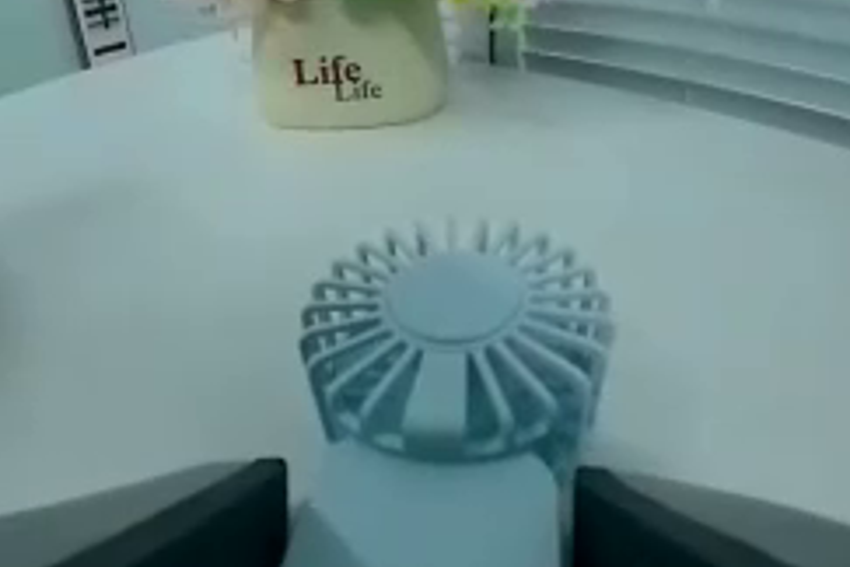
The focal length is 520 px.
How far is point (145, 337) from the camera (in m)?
0.164
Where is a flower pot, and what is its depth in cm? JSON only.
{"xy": [351, 33], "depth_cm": 27.7}
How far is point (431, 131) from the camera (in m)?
0.303
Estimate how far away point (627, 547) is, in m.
0.070
